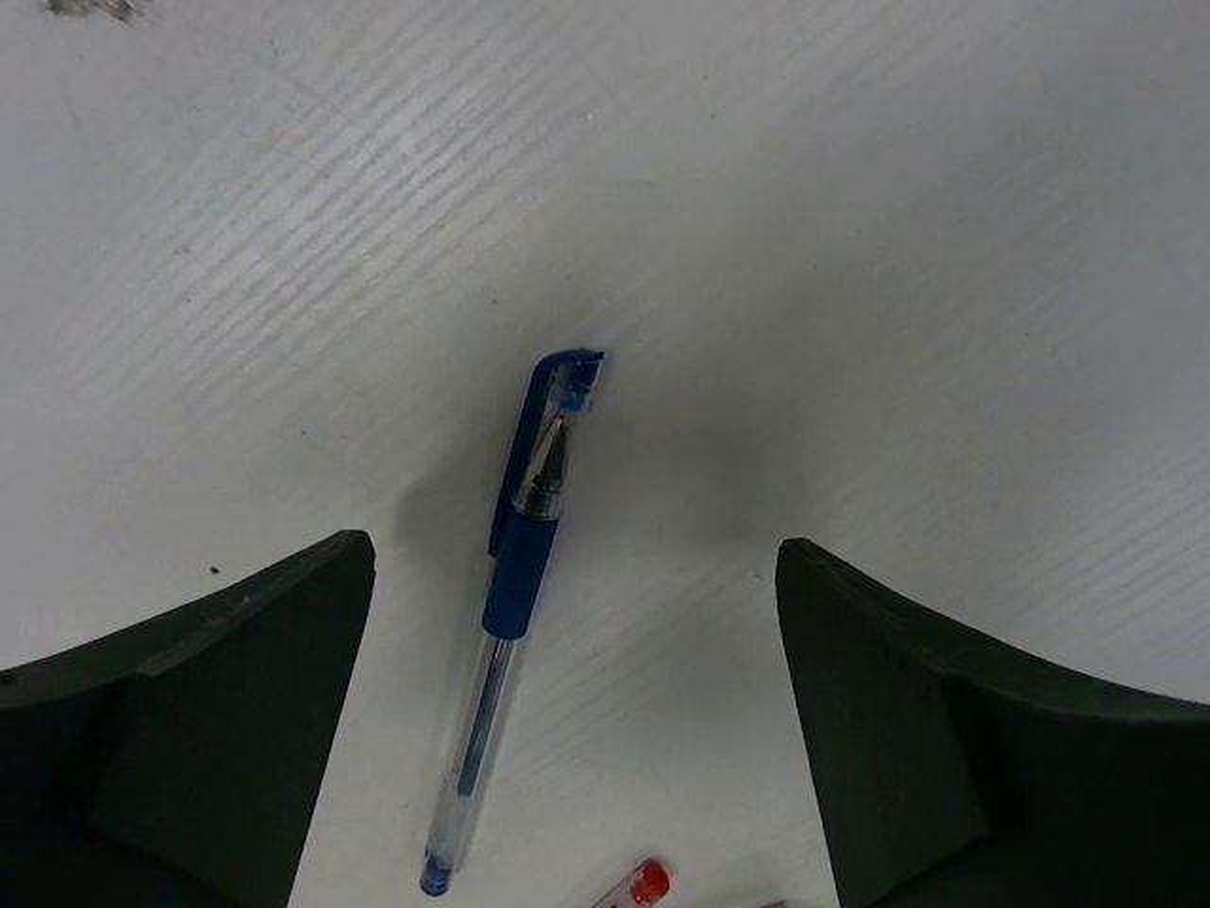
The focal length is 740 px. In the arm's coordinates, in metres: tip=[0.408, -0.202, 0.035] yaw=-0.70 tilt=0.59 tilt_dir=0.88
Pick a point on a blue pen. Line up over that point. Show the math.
Blue pen: pixel (515, 568)
Going straight down, the gripper lands at: (572, 533)
Error right in the picture ≈ -0.011 m
Error up in the picture ≈ -0.005 m
Picture right, in the arm's axes = (cos(yaw), sin(yaw)) = (cos(-0.70), sin(-0.70)) = (0.765, -0.644)
Picture up, in the arm's axes = (-sin(yaw), cos(yaw)) = (0.644, 0.765)
Move = error right * picture right + error up * picture up = -0.011 * (0.765, -0.644) + (-0.005) * (0.644, 0.765) = (-0.012, 0.003) m
Target = tip + move = (0.408, -0.202) + (-0.012, 0.003) = (0.396, -0.199) m
Length of the move = sqrt((-0.012)^2 + 0.003^2) = 0.012 m
Lined up before moving (within 0.02 m)? 0.012 < 0.02, so yes
